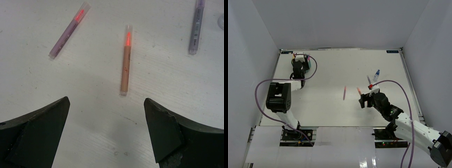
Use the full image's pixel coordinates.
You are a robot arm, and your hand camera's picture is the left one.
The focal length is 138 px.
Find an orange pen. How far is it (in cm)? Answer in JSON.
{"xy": [126, 63], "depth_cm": 22.5}
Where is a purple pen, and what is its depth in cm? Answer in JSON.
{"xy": [68, 29], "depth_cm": 24.6}
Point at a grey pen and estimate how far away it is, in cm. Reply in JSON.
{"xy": [196, 28], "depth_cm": 21.8}
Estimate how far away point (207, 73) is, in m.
0.214
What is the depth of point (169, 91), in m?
0.217
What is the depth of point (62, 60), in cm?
24.7
